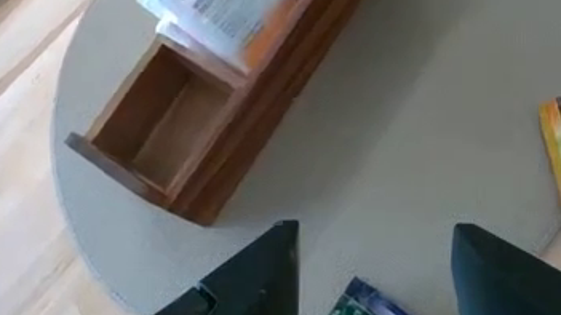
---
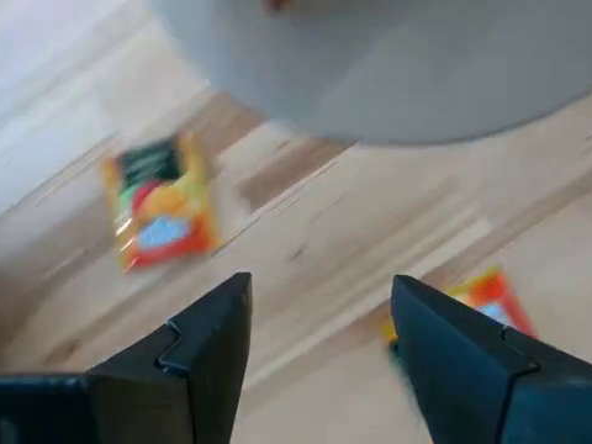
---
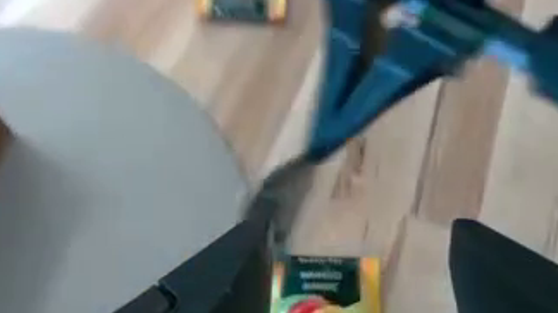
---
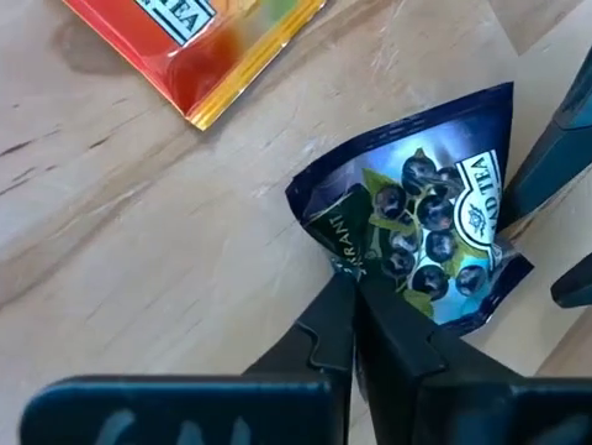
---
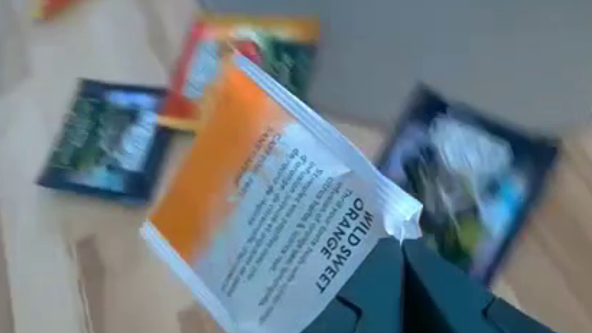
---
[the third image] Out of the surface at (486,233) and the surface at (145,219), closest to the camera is the surface at (486,233).
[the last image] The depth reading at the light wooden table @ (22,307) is 0.255 m.
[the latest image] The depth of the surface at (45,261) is 0.259 m.
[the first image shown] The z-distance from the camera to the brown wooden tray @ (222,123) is 0.294 m.
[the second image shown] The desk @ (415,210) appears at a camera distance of 0.234 m.
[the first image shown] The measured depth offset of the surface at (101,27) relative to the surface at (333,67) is 0.083 m.
